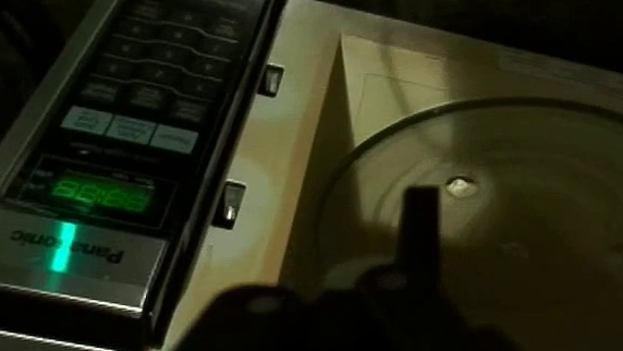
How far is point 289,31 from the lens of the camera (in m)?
0.532

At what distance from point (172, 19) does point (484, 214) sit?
26.7 cm

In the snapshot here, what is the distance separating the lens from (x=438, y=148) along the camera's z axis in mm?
584

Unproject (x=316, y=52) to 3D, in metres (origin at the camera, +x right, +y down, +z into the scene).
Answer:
(0.004, -0.080, 0.521)

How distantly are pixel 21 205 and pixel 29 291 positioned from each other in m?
0.044

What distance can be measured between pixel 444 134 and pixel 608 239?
0.480ft

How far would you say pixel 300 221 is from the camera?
1.446 ft

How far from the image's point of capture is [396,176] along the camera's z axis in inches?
23.13

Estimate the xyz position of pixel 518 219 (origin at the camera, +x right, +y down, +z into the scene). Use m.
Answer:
(0.155, 0.033, 0.585)

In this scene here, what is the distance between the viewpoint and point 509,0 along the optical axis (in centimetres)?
55.0

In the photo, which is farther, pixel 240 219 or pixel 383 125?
pixel 383 125

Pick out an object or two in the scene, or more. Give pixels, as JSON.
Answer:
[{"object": "glass turntable", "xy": [533, 133]}]

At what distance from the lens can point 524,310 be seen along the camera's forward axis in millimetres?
586

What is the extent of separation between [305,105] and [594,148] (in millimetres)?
220

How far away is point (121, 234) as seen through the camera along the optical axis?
1.188 feet

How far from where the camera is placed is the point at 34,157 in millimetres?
385

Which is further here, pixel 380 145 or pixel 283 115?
pixel 380 145

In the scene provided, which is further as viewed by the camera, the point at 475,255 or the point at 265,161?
the point at 475,255
